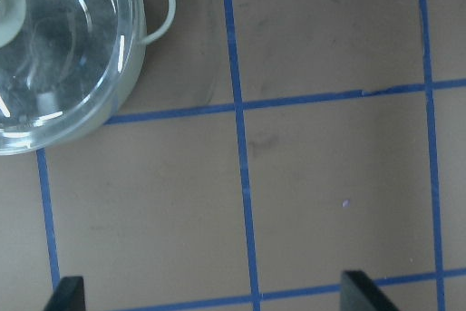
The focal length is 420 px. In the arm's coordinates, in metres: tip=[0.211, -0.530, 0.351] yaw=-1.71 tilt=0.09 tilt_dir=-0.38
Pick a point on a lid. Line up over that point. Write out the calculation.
Lid: pixel (11, 13)
Spot straight below the gripper: (183, 173)
Gap right in the picture: about -0.145 m
Gap up in the picture: about 0.153 m
Picture right, in the arm's axes = (cos(yaw), sin(yaw)) = (cos(-1.71), sin(-1.71)) = (-0.139, -0.990)
Picture up, in the arm's axes = (-sin(yaw), cos(yaw)) = (0.990, -0.139)
Move = gap right * picture right + gap up * picture up = -0.145 * (-0.139, -0.990) + 0.153 * (0.990, -0.139) = (0.172, 0.122) m
Goal = tip + move = (0.211, -0.530) + (0.172, 0.122) = (0.383, -0.408) m
Distance to move = sqrt(0.172^2 + 0.122^2) = 0.211 m
Lined up to begin with (within 0.02 m)? 0.211 >= 0.02, so no
